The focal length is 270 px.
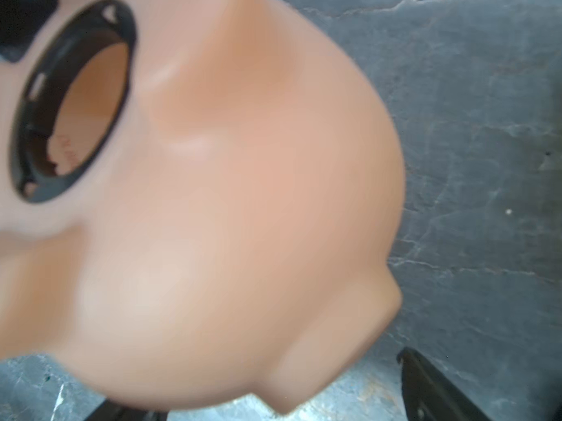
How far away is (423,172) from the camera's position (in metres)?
0.12

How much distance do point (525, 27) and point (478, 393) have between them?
149 mm

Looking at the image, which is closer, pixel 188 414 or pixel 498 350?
pixel 498 350

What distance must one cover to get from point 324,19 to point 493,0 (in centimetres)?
7.8

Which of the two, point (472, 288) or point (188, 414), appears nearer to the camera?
point (472, 288)

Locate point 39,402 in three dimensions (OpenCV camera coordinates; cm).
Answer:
(-14.7, 10.9, 17.0)

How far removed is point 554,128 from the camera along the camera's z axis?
0.373ft

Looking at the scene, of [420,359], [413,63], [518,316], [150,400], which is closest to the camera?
[150,400]

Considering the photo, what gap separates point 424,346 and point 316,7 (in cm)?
16.6

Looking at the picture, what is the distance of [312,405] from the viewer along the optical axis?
5.04 inches

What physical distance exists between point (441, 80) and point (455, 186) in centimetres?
4.7

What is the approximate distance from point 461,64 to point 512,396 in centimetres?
13.4

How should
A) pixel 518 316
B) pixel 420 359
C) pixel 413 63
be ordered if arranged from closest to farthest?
pixel 420 359 < pixel 518 316 < pixel 413 63

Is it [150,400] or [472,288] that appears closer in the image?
[150,400]

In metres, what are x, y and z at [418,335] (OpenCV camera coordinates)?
(0.060, 0.051, 0.120)

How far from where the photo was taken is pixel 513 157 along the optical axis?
11.7 centimetres

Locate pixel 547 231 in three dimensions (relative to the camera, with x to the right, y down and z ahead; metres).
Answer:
(0.110, 0.008, 0.111)

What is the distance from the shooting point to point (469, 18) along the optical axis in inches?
4.98

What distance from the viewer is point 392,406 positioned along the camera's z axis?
0.392 ft

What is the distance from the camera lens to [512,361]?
0.11 meters

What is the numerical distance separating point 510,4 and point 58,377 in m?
0.30

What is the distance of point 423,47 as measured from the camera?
0.429 feet

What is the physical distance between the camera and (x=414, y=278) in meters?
0.12
